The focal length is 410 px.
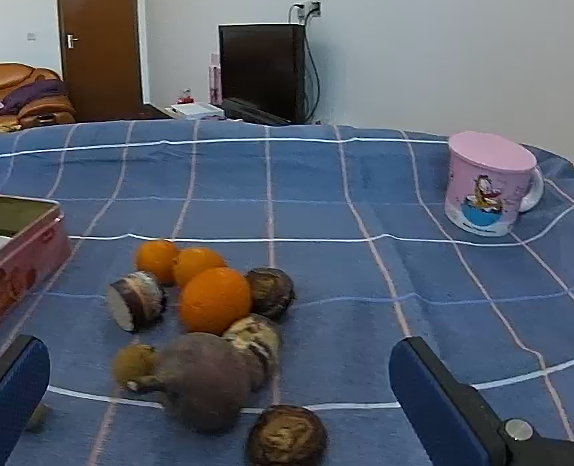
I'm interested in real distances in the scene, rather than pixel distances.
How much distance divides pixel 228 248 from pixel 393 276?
143 mm

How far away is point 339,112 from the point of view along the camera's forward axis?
5.566ft

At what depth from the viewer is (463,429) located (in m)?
0.071

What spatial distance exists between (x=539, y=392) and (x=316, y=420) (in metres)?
0.151

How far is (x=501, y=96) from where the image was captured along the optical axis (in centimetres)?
103.7

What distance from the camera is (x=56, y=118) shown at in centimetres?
290.8

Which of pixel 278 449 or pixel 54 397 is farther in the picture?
pixel 54 397

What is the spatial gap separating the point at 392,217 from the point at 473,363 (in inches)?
8.44

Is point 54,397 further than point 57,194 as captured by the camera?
No

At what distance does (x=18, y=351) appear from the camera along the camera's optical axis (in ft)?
0.262

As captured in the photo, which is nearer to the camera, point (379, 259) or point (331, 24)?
point (379, 259)

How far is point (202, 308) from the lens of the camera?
240mm

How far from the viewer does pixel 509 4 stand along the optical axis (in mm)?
909

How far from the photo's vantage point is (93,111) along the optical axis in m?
3.991

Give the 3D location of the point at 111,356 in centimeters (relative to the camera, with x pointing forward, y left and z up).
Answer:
(23.0, 10.6, -7.8)

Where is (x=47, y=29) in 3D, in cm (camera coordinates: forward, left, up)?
(333.3, 238.5, 211.6)

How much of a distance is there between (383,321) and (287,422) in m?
0.120

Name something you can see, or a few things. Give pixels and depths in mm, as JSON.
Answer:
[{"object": "pink cartoon mug", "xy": [489, 184], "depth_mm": 376}, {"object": "tablecloth", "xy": [347, 175], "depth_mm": 481}, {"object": "big purple fruit", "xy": [206, 381], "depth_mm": 175}]
